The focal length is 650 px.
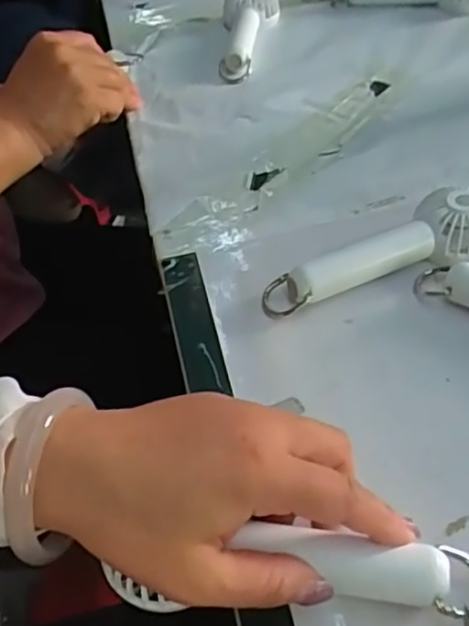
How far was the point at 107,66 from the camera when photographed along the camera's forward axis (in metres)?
0.544

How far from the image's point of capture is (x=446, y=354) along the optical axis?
36.6cm

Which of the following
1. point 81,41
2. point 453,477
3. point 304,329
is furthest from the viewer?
point 81,41

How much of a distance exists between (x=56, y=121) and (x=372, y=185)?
0.250 m

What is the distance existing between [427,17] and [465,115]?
21.0cm

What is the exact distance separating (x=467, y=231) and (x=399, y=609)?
0.238m

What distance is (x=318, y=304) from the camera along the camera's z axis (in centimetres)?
39.7

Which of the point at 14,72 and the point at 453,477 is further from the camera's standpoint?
the point at 14,72

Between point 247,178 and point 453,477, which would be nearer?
point 453,477

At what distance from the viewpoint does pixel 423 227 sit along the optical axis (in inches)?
16.00

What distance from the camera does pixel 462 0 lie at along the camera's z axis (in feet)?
2.233

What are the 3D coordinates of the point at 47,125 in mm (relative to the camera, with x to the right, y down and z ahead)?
(-147, -147, 517)

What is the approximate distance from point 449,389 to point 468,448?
3.8 cm

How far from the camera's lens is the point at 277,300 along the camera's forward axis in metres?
0.401

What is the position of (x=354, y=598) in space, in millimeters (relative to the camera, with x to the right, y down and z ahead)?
(50, 120, 268)

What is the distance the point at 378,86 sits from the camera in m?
0.588

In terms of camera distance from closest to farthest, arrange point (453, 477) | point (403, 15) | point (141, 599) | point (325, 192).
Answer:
point (141, 599), point (453, 477), point (325, 192), point (403, 15)

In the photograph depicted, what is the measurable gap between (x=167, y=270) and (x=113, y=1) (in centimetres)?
52.5

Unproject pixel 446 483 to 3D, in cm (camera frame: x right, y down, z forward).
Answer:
(10.3, 8.3, 31.1)

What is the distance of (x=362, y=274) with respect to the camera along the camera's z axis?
406mm

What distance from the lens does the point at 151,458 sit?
237 millimetres

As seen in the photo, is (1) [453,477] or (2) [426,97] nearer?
(1) [453,477]

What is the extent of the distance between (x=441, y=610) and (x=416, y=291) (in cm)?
19.9
